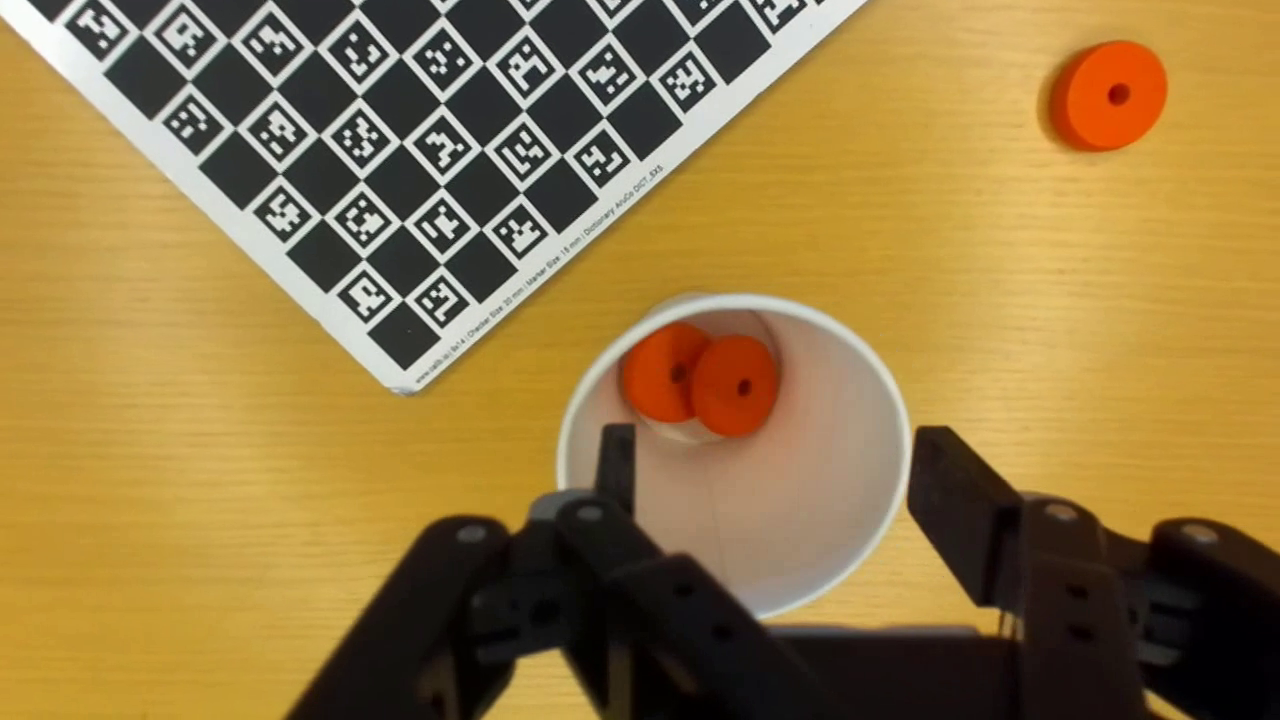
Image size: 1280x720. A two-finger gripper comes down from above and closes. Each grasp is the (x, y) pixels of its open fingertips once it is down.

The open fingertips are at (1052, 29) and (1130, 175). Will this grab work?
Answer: Yes

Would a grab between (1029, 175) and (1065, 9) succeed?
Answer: No

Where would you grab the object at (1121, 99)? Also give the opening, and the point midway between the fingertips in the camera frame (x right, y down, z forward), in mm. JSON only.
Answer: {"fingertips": [[1101, 13], [1102, 178]], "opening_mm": 57, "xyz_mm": [166, -97, 266]}

